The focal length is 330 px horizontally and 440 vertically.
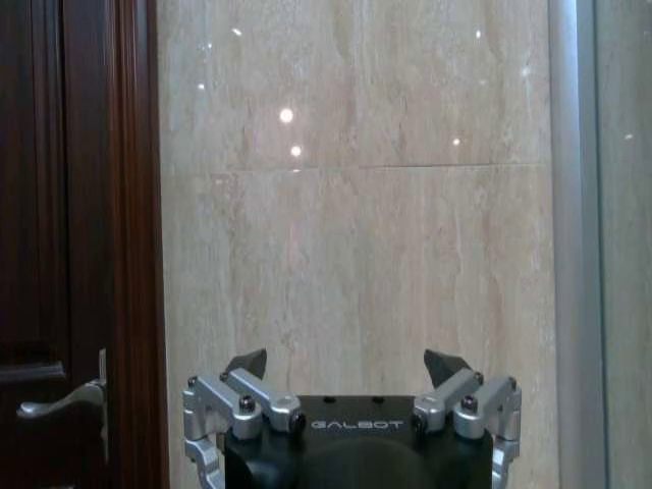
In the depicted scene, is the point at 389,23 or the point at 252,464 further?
the point at 389,23

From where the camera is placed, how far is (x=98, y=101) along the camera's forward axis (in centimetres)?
49.3

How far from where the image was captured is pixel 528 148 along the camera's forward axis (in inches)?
16.51

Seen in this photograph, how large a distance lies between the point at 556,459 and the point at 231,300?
0.44 meters

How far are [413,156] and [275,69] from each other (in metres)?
0.19

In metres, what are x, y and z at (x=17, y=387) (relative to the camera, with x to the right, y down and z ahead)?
(-0.457, 0.155, 0.482)

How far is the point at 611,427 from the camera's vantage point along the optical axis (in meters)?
0.37

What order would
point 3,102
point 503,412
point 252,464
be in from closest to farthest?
point 252,464
point 503,412
point 3,102

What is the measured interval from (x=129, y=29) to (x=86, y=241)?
0.817 feet

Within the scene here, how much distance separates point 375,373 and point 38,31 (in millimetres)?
617

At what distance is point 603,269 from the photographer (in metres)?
0.38

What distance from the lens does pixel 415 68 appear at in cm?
41.6

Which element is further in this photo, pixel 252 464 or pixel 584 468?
pixel 584 468

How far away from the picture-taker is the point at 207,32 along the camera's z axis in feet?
1.34

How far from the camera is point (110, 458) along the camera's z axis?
398 millimetres

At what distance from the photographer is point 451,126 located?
1.366 feet

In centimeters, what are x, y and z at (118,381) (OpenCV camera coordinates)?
(-24.4, 11.7, 38.0)

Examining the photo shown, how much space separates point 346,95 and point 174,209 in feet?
0.78

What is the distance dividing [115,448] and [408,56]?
1.664ft

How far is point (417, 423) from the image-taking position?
123mm

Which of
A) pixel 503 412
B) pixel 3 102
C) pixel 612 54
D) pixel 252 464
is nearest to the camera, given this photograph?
pixel 252 464

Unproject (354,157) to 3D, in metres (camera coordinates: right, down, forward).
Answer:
(0.033, -0.086, 0.412)
